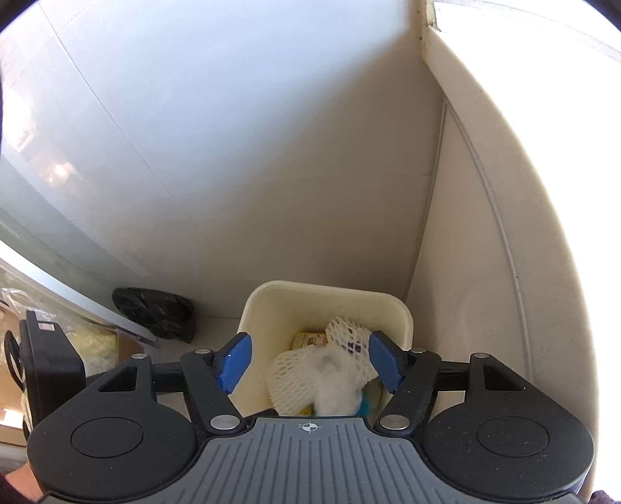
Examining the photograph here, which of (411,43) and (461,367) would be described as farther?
(411,43)

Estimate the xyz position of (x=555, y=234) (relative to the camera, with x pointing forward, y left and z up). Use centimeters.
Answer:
(6.7, -7.6, 1.1)

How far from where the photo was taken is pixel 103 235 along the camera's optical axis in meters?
0.437

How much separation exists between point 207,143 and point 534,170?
278 mm

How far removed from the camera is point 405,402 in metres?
0.064

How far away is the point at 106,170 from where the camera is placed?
288 mm

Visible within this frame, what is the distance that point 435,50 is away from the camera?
0.443 ft

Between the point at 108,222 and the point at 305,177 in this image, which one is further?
the point at 108,222

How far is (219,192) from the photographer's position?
0.331 m

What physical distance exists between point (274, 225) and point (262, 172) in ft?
0.333

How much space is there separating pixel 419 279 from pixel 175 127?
377 millimetres

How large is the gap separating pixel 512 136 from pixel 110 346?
89.8 cm

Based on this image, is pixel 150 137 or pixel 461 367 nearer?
pixel 461 367

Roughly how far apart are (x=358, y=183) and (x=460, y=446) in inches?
11.39

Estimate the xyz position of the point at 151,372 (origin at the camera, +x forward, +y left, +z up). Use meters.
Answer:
(0.072, 0.048, -0.030)

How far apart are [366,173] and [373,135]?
0.164ft

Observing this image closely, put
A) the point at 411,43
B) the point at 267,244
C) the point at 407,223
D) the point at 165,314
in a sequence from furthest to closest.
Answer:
the point at 165,314 > the point at 267,244 > the point at 407,223 > the point at 411,43

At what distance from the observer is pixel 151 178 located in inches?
12.19

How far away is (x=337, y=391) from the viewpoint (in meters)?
0.371

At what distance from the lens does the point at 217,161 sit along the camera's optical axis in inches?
11.24

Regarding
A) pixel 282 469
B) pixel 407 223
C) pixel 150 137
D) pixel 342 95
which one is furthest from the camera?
pixel 407 223

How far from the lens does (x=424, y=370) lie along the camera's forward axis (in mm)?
80

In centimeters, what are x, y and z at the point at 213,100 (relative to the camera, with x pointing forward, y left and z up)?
(21.6, 8.9, 15.1)
